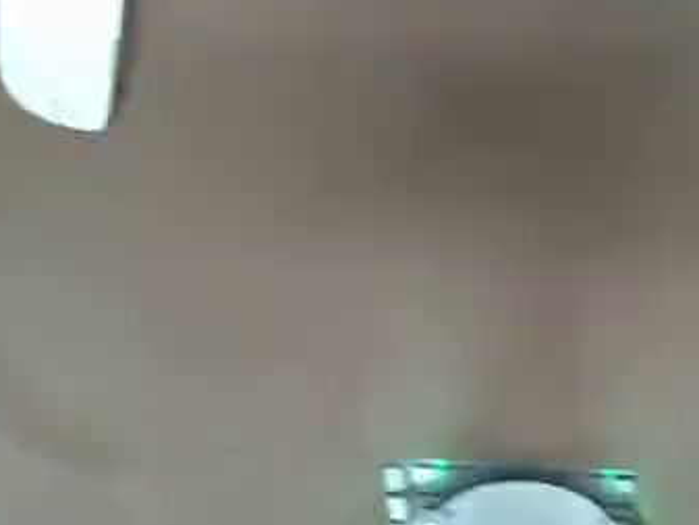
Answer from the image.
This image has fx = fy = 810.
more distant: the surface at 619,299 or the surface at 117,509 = the surface at 117,509
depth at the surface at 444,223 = 0.47 m
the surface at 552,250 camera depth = 0.47 m
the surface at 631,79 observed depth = 0.40 m
